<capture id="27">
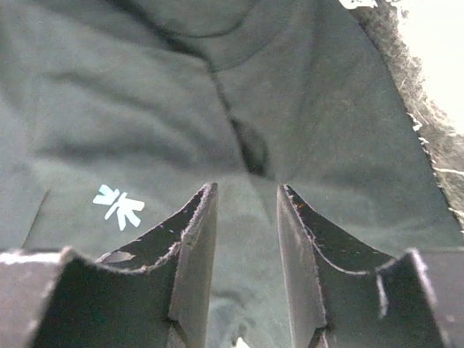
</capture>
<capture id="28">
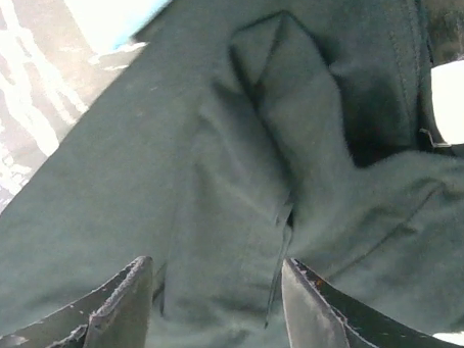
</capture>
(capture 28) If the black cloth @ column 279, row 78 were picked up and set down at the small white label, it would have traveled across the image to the right.
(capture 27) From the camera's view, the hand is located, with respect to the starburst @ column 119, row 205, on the right.
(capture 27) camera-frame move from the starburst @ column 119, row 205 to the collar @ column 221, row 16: 0.102 m to the right, 0.128 m up and 0.110 m back
